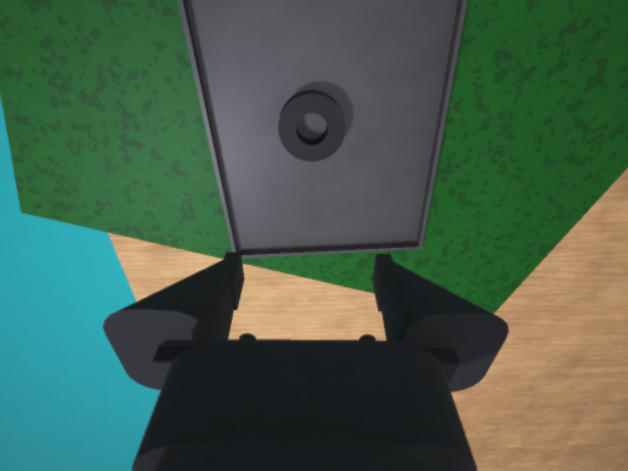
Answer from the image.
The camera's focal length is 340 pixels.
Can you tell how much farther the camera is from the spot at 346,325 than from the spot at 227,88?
by 21.2 centimeters
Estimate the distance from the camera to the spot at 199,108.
That's 34.2 centimeters.
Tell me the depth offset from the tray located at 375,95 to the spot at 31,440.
The gap is 174.0 centimeters.
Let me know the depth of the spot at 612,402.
The depth is 71.2 centimeters.
